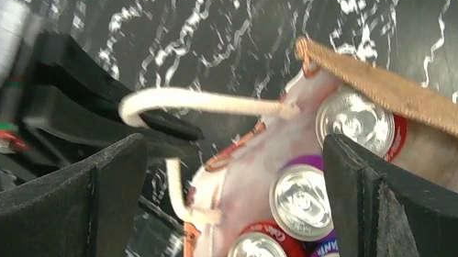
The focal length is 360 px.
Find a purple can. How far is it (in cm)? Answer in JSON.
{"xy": [297, 196], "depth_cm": 26.2}
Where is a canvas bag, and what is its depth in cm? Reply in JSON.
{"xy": [452, 146], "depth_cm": 31.5}
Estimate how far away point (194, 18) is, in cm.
46.0
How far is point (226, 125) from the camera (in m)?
0.428
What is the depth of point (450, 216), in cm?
6.2
